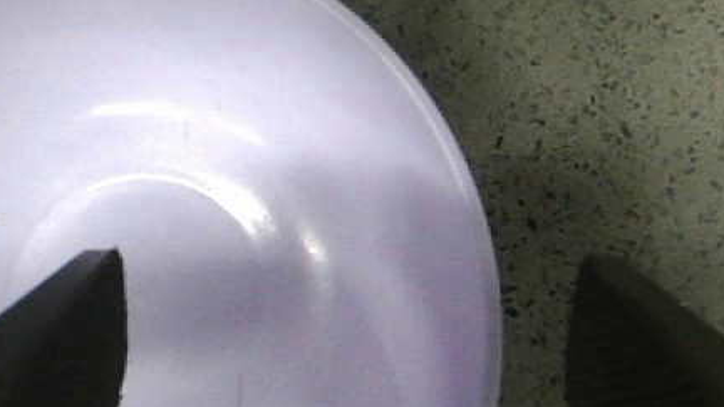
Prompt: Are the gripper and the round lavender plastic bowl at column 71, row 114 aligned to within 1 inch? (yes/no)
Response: no

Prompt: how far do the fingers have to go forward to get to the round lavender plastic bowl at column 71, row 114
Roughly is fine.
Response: 6 centimeters

